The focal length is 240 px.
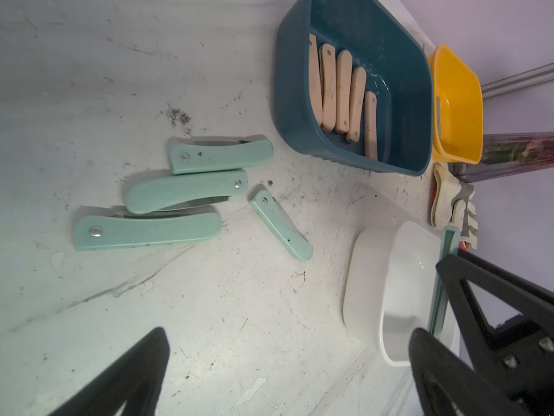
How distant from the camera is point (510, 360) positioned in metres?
0.135

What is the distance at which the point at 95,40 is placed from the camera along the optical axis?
170 millimetres

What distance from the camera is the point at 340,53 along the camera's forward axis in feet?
0.980

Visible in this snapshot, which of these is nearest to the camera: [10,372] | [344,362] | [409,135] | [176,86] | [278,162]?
[10,372]

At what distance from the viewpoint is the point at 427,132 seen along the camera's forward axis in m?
0.329

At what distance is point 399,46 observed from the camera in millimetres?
302

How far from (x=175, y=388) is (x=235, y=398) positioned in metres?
0.061

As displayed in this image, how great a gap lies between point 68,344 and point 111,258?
5.4cm

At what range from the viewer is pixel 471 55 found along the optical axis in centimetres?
52.4

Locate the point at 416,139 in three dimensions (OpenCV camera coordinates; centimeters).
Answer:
(20.5, -9.5, 33.8)

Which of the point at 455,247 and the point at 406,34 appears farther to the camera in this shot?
the point at 406,34

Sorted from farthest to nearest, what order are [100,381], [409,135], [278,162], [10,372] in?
[409,135] > [278,162] > [10,372] > [100,381]

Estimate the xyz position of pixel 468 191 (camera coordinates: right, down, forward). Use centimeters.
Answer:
(45.4, -3.6, 53.8)

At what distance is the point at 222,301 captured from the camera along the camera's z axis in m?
0.222

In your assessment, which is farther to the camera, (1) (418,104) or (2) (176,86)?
(1) (418,104)

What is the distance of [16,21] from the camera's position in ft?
0.490

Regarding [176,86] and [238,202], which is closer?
[176,86]

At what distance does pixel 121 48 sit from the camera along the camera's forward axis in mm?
178

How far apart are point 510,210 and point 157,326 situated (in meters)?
0.786

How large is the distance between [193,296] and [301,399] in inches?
7.17

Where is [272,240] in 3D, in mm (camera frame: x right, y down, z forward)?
(-5, 32, 253)

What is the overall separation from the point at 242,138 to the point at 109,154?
0.347 feet

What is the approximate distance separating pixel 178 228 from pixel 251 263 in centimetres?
7.8
